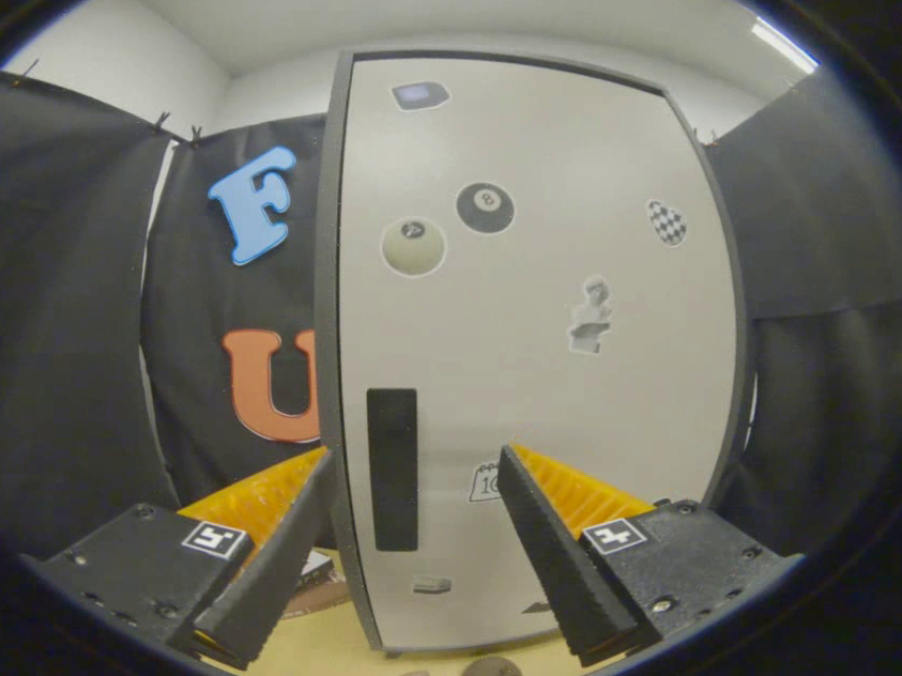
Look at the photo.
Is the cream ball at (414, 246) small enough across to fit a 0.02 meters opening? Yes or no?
No.
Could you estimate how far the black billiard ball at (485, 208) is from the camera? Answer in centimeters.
23.8 centimeters.
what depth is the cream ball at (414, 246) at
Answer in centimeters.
24.0 centimeters.
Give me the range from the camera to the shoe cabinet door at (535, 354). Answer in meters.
0.233 meters.
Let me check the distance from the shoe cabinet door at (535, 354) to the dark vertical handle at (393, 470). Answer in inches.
5.4 inches.
